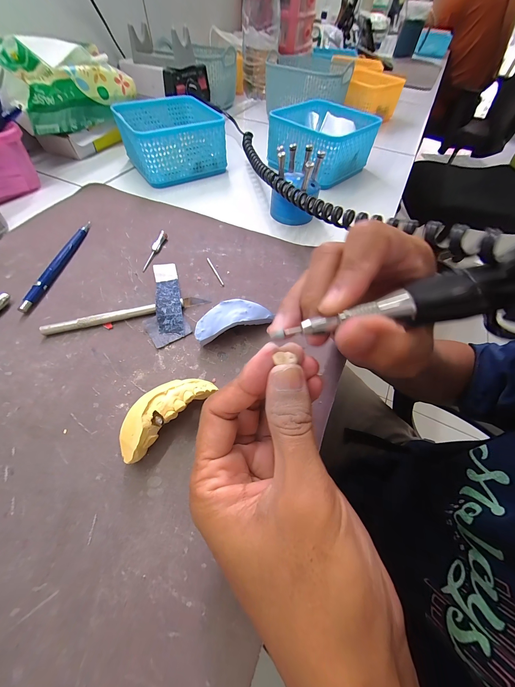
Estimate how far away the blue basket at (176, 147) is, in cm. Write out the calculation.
Edge pixels: (114, 118), (225, 118)
Real span parallel to the image plane ≈ 17.0 cm
Span in pixels = 225 - 114 = 111 px
Focal length ≈ 240 px
Distance from the camera = focal length × real span / span in pixels = 240 × 17.0 / 111 = 36.8 cm
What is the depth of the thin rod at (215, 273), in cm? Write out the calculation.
Edge pixels: (206, 257), (223, 286)
Real span parallel to the image plane ≈ 3.5 cm
Span in pixels = √((223 - 206)² + (286 - 257)²) = 34 px
Distance from the camera = focal length × real span / span in pixels = 240 × 3.5 / 34 = 24.7 cm
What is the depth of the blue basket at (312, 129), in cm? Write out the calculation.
Edge pixels: (268, 127), (380, 127)
Real span parallel to the image plane ≈ 17.9 cm
Span in pixels = 380 - 268 = 112 px
Distance from the camera = focal length × real span / span in pixels = 240 × 17.9 / 112 = 38.4 cm
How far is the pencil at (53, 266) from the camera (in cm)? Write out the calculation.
Edge pixels: (90, 224), (21, 312)
Real span parallel to the image plane ≈ 11.5 cm
Span in pixels = √((90 - 21)² + (312 - 224)²) = 112 px
Distance from the camera = focal length × real span / span in pixels = 240 × 11.5 / 112 = 24.6 cm
